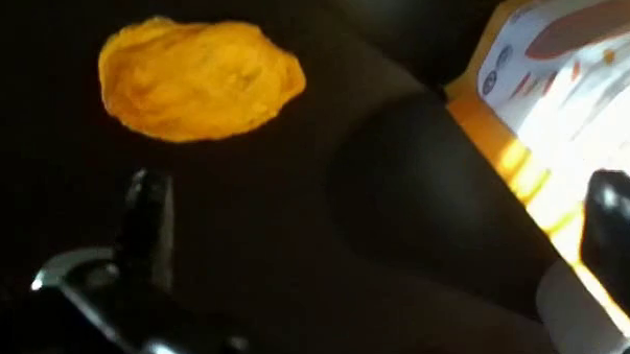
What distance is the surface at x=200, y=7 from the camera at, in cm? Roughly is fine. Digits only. 34
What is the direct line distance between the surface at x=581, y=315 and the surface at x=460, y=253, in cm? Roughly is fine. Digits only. 7
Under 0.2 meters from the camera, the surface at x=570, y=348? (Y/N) N.
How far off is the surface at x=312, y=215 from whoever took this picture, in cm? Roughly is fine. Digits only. 41
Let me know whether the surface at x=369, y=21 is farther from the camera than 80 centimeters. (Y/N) N.
